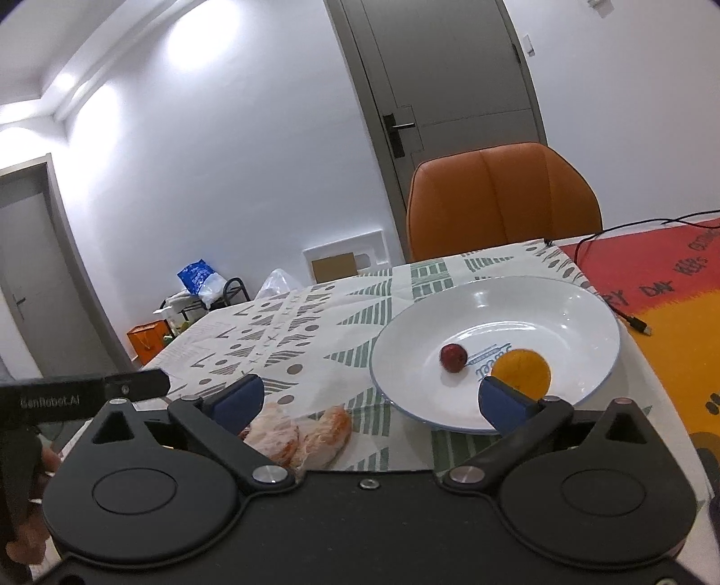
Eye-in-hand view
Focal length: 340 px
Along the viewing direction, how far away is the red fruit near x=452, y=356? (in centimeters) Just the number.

26.9

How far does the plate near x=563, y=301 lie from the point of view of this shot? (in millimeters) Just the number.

274

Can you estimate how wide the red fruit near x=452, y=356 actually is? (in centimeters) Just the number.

2.5

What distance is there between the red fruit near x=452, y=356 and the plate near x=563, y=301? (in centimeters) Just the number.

12.0

